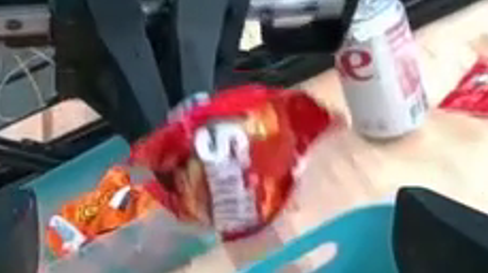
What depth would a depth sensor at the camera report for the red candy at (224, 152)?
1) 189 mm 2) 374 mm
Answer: 1)
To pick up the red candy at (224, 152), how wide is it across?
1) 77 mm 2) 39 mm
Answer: 2)
